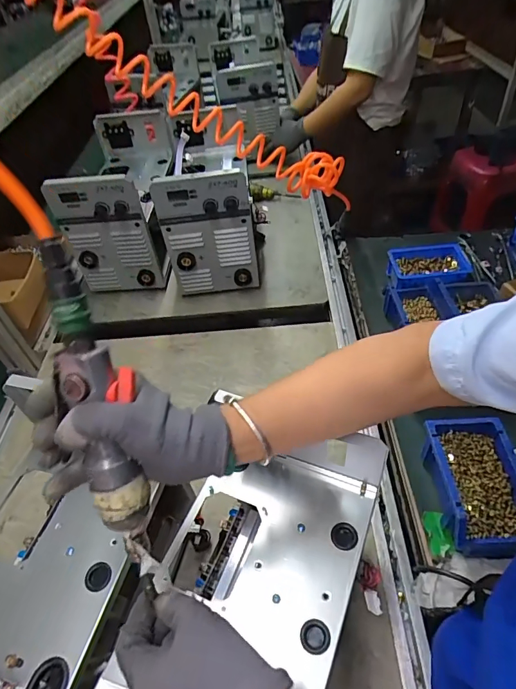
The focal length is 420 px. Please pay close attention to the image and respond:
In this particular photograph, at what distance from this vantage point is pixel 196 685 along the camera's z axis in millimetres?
289

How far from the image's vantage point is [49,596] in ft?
1.538

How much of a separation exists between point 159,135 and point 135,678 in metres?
1.155

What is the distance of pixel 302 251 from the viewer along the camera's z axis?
43.33 inches

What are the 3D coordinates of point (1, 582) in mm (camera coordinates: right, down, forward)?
(-278, 258, 458)

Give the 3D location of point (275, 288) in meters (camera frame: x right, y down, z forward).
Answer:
(0.039, -0.129, 0.969)

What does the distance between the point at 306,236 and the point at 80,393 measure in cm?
96.2

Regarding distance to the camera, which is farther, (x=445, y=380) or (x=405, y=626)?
(x=405, y=626)

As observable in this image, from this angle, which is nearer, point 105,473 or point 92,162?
point 105,473

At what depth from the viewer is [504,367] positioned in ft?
0.912

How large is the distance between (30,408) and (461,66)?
2.399m

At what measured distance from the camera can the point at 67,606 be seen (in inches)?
18.48

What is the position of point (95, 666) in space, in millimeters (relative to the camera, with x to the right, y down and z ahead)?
(-167, 331, 433)

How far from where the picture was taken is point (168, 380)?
0.805 metres

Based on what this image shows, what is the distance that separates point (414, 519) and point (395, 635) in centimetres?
13.8

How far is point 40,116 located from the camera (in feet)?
3.428

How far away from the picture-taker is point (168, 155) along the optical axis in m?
1.131

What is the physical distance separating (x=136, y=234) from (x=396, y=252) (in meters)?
0.554

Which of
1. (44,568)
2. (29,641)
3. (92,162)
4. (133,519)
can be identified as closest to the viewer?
(133,519)

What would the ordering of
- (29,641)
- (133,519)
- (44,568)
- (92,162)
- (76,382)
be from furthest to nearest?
(92,162), (44,568), (29,641), (133,519), (76,382)

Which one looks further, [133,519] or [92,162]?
[92,162]

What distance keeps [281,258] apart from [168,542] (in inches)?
29.16

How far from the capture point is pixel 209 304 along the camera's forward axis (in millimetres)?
949
